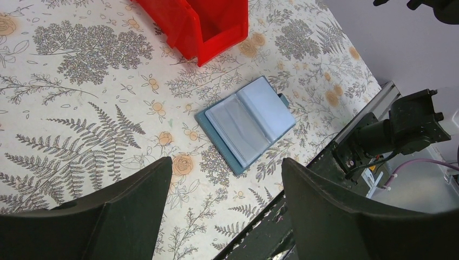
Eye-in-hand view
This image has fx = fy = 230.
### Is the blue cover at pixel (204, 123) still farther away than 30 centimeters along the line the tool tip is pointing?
no

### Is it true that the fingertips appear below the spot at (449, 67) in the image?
Yes.

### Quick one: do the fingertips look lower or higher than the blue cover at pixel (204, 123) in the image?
In the image, the fingertips appear lower than the blue cover at pixel (204, 123).

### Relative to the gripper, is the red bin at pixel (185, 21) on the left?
yes

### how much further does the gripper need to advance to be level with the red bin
The red bin: 21.4 centimeters.

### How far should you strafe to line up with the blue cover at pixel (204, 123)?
Looks like 3.4 centimeters to the left.

